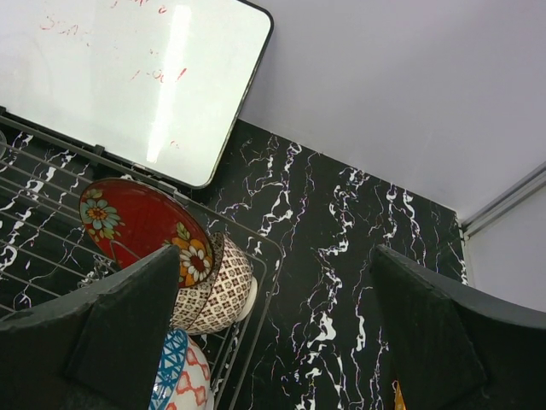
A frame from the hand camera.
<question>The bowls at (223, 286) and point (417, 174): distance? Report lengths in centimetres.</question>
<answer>50.5 centimeters</answer>
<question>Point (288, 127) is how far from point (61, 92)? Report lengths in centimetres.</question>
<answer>38.4 centimeters</answer>
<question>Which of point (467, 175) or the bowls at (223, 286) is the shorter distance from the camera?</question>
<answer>the bowls at (223, 286)</answer>
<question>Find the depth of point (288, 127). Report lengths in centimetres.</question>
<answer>66.5 centimeters</answer>
